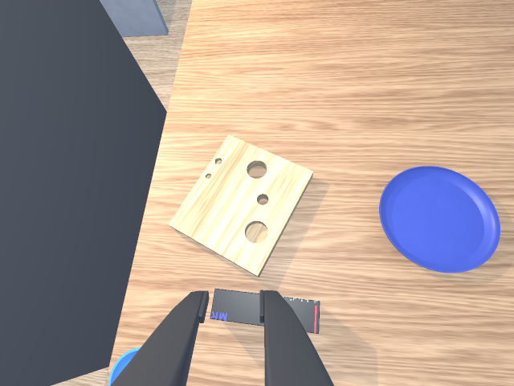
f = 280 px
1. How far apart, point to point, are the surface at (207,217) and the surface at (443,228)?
0.334 m.
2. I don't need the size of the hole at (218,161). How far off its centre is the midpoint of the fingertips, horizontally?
0.223 m.
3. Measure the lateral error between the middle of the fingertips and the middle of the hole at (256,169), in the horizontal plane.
0.193 m.
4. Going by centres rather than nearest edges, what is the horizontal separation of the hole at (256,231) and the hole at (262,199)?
0.050 m.
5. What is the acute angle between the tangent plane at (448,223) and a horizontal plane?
0 degrees.
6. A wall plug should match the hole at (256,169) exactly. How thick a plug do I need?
0.032 m.
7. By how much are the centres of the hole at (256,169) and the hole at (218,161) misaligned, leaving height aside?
0.064 m.
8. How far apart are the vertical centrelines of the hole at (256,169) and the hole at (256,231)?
0.099 m.
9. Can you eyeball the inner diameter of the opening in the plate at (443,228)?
0.151 m.
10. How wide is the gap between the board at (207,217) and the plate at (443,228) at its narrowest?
0.103 m.
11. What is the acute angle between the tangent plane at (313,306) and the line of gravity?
90 degrees.
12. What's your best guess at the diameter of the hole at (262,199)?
0.018 m.
